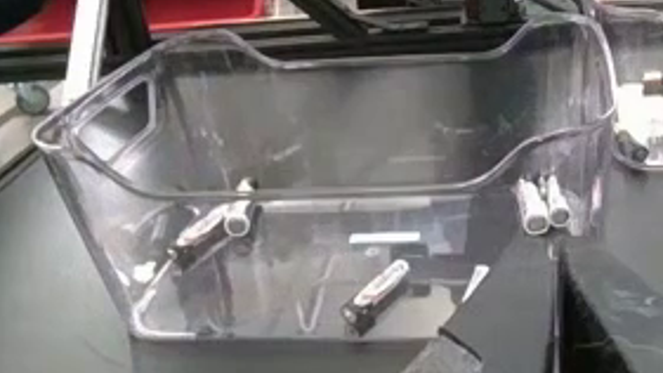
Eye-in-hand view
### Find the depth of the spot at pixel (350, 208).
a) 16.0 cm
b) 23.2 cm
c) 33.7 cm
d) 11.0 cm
c)

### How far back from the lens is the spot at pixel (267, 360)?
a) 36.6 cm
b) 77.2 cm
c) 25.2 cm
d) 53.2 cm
a)

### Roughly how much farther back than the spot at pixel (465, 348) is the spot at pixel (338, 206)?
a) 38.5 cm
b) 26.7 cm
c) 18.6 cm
b)

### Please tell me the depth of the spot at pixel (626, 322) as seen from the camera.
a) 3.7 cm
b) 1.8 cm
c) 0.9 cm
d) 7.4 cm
d)

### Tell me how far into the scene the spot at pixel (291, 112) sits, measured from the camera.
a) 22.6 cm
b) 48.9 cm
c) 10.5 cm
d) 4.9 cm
b)

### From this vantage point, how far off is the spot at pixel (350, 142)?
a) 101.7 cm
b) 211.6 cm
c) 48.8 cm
c)

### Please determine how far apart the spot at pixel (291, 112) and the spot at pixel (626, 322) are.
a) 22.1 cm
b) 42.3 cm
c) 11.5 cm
b)

